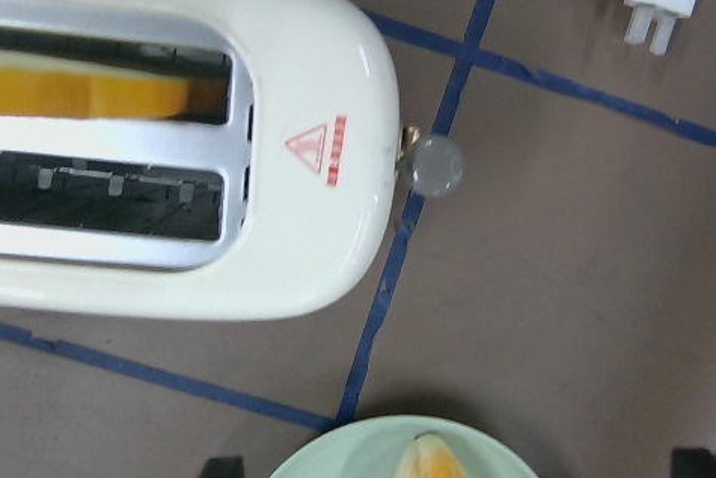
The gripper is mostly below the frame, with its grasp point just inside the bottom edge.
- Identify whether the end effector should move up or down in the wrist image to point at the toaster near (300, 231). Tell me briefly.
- Looks like up.
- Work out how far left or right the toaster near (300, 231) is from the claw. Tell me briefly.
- It comes to 0.048 meters left.
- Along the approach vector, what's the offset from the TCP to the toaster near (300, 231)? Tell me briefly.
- Roughly 0.090 meters.
